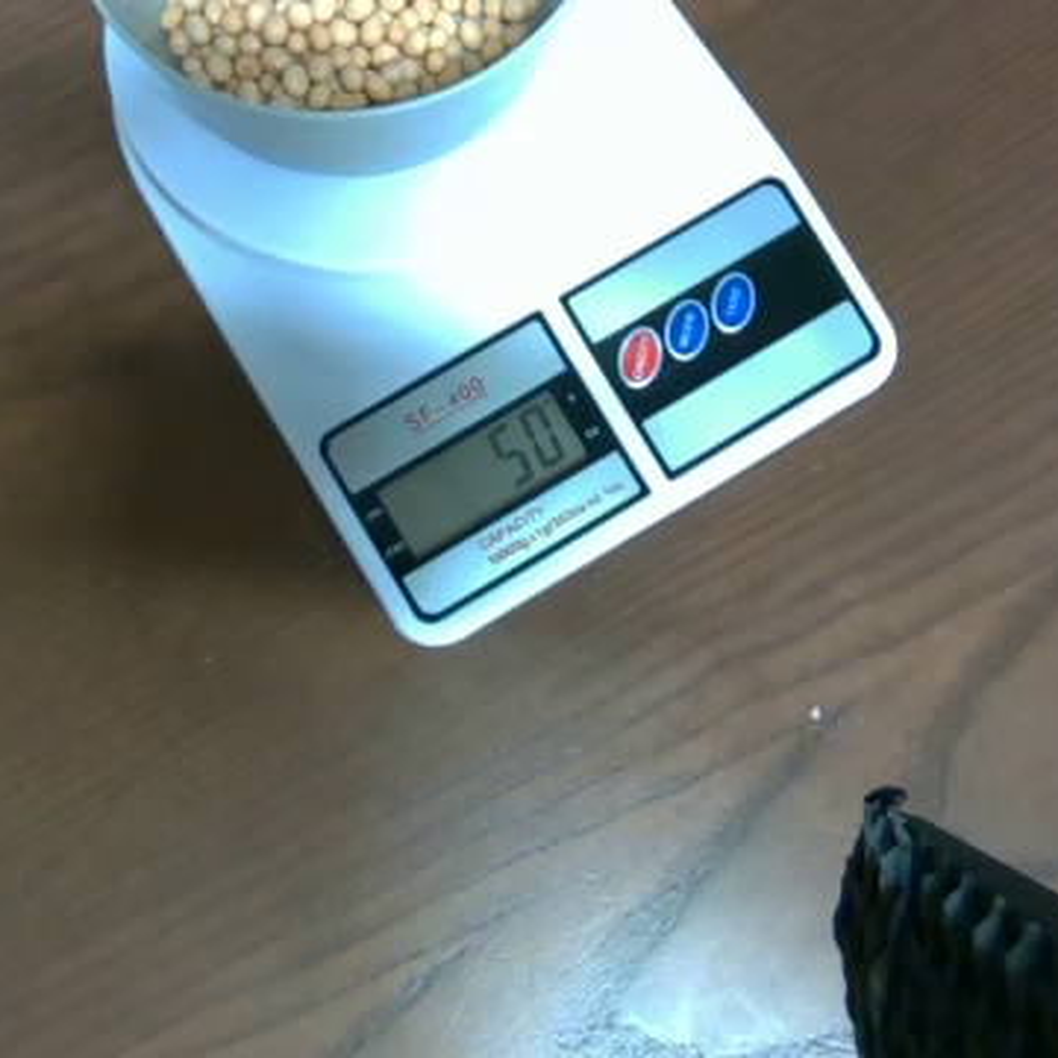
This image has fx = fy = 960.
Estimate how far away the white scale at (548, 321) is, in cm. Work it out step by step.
Real size ≈ 15.0 cm
Edges: (243, 361), (727, 78)
Size in pixels = sqrt((727 - 243)^2 + (361 - 78)^2) = 561 px
Distance from the camera = focal length * real size / size in pixels = 960 * 15.0 / 561 = 25.7 cm
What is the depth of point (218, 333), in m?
0.272
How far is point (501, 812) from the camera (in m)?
0.247
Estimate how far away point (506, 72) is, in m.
0.200
